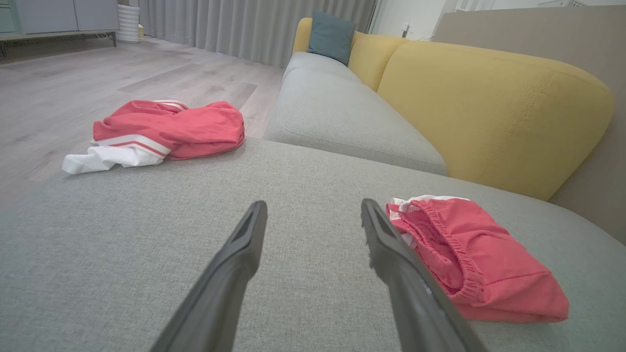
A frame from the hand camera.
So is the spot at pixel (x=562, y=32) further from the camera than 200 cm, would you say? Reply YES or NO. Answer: NO
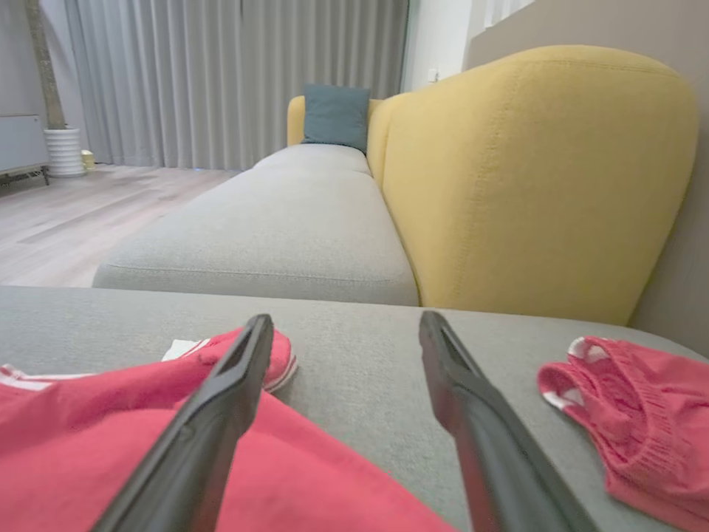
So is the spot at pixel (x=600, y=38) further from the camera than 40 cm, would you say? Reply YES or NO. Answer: YES
